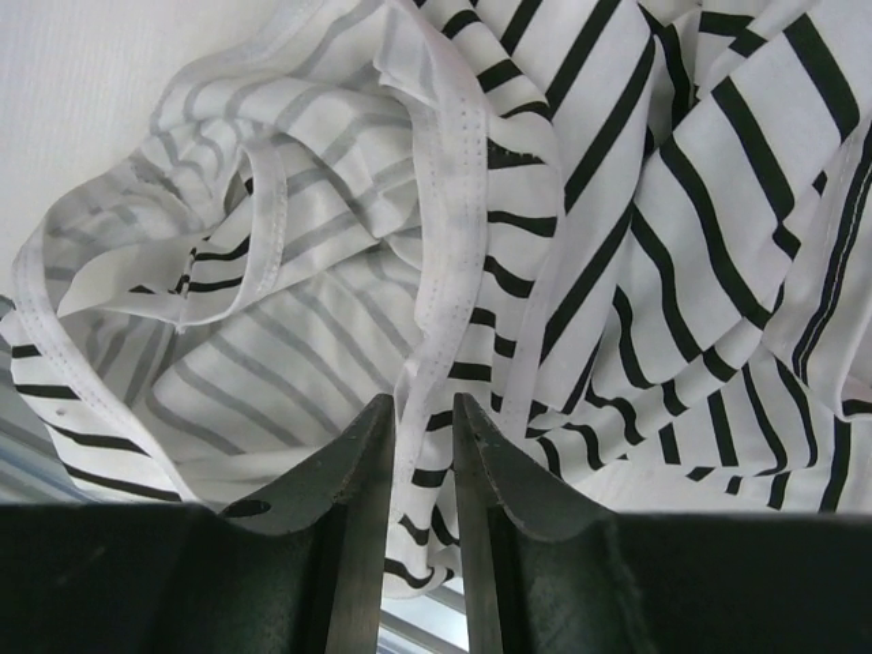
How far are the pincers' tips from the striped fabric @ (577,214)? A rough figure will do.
3 inches

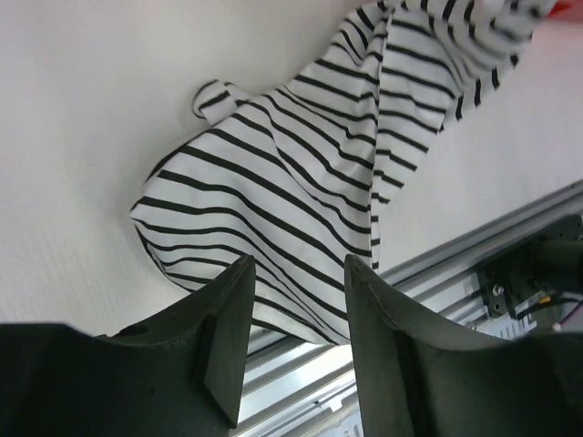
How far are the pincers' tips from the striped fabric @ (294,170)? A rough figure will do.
5 inches

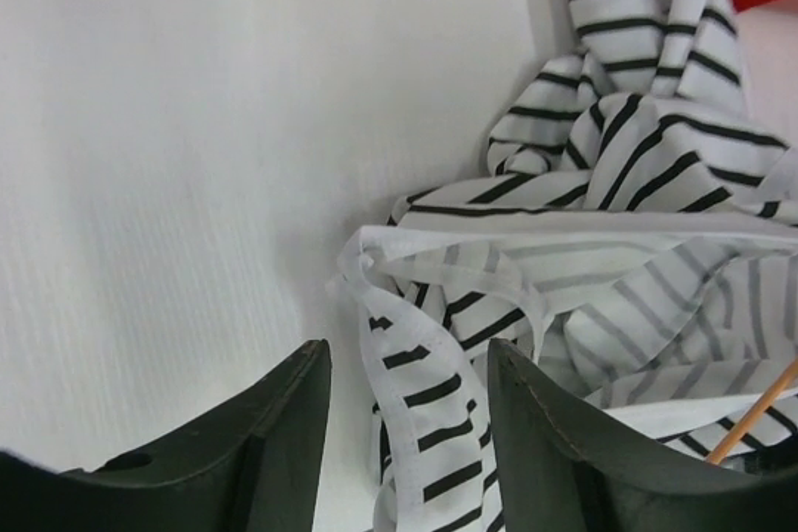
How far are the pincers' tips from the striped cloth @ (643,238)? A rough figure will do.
5 inches

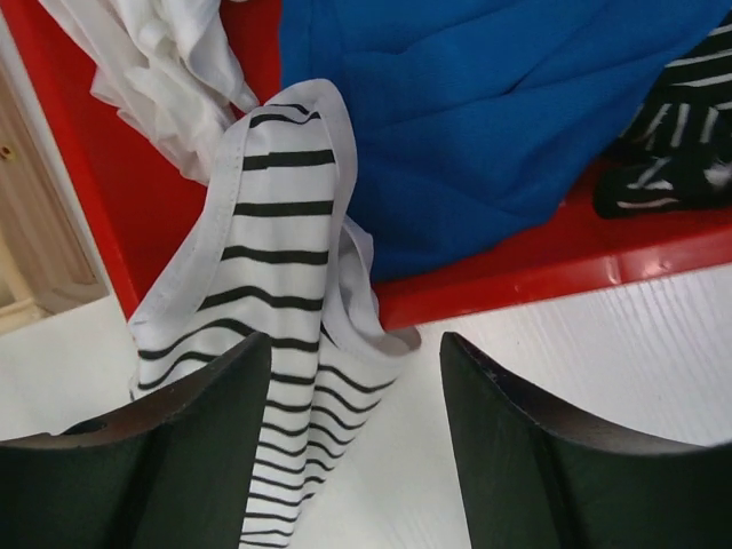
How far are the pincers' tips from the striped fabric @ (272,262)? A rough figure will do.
2 inches

